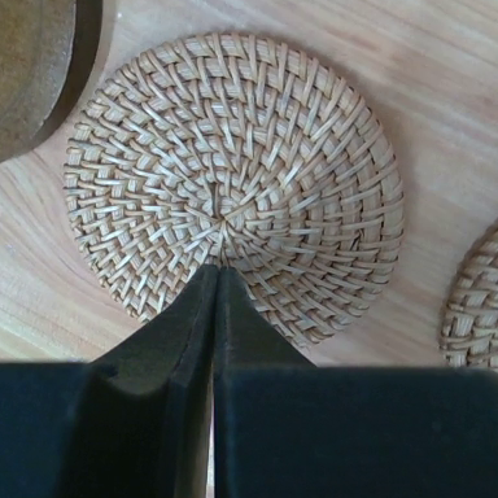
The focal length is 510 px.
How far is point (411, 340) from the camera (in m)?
0.15
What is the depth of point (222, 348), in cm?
8.6
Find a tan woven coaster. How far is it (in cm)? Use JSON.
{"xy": [225, 151], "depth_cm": 13.5}
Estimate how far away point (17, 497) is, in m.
0.03
